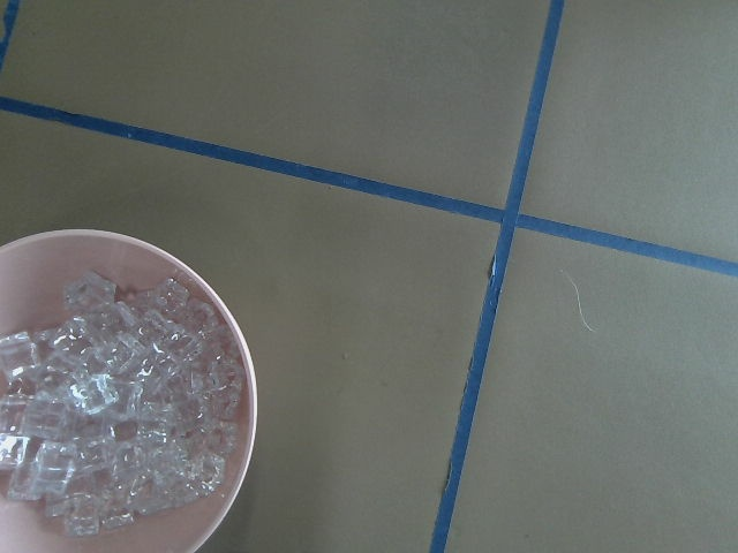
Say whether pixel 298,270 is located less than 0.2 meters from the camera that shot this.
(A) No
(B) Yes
A
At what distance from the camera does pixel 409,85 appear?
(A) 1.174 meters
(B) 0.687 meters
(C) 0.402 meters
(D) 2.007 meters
C
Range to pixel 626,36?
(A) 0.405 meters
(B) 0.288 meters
A
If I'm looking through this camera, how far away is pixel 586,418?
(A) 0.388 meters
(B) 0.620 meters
A
